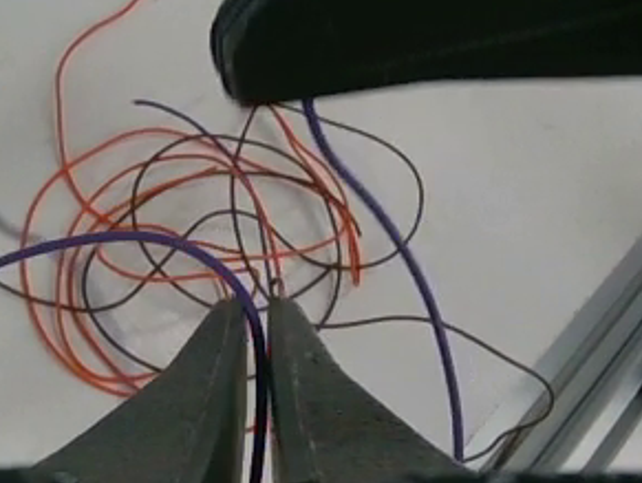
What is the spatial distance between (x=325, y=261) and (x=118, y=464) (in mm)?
329

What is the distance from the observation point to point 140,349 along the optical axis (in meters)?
0.355

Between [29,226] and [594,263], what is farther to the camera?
[594,263]

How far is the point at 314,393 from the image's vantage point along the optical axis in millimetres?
101

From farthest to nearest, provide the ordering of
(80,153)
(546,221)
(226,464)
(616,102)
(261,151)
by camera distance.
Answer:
(616,102)
(546,221)
(261,151)
(80,153)
(226,464)

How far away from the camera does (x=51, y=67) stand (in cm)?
38.4

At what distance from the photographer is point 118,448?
0.273 ft

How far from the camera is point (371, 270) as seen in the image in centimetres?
41.7

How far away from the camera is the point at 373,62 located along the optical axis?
12.4cm

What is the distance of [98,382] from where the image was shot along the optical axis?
0.343 m

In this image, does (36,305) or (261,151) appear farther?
(261,151)

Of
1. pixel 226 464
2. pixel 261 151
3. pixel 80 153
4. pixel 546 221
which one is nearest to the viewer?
pixel 226 464

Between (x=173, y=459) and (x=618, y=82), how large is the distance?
20.20 inches

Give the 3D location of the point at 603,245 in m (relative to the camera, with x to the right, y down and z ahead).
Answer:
(0.155, 0.002, 0.488)

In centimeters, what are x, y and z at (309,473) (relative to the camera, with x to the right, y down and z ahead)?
(-0.1, 2.1, 7.8)

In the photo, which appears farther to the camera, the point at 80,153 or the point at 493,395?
the point at 493,395

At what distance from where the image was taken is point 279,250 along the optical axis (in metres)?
0.399

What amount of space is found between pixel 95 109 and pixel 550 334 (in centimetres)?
25.2

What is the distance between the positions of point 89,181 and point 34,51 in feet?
0.222

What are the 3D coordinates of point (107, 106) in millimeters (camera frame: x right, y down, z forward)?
(-98, -61, 388)

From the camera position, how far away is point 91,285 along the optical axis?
14.01 inches

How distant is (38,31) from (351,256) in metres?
0.179
